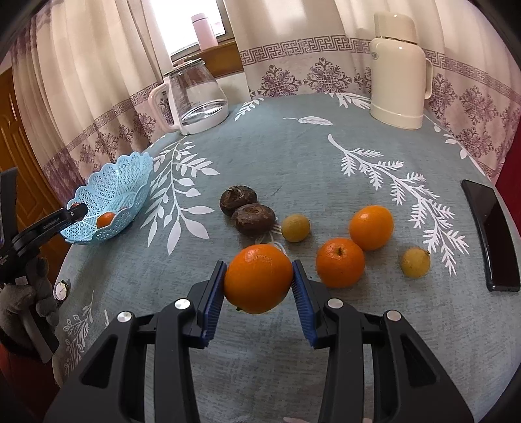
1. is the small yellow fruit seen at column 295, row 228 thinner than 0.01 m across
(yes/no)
No.
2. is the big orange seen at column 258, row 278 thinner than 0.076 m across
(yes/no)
Yes.
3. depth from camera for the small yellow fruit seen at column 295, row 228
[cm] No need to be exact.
18 cm.
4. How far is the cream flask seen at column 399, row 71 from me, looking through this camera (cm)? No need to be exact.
22 cm.
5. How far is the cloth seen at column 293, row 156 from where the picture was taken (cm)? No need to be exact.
29 cm.
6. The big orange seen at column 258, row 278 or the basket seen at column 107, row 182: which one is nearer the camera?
The big orange.
